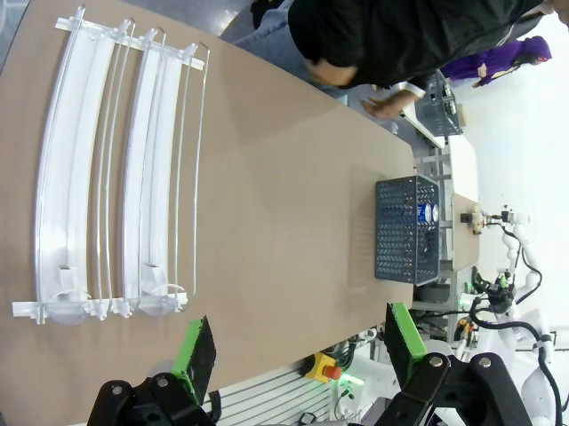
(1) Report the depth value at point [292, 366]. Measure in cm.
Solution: 82.4
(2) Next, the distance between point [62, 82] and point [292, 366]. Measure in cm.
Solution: 81.7
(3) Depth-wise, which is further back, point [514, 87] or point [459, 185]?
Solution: point [514, 87]
